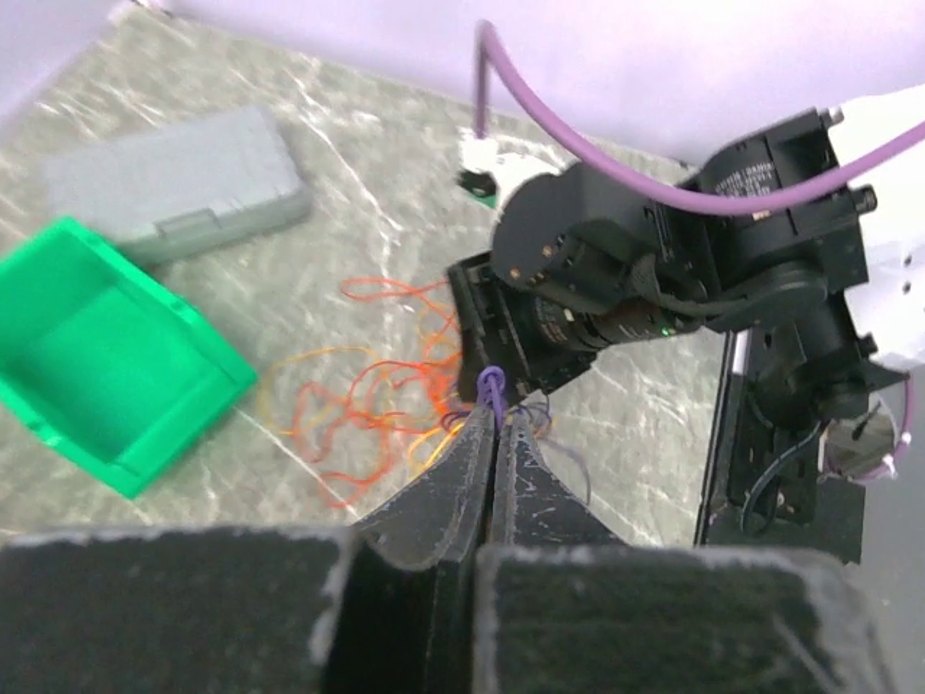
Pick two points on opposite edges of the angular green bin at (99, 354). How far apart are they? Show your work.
Actual size ≈ 12.1 cm
Edges: (22, 421), (150, 278)
Size in the image = √((150 − 22)² + (421 − 278)²) = 192 px
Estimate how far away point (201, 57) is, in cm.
65.7
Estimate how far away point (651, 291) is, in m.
0.291
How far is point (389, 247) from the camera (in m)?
0.575
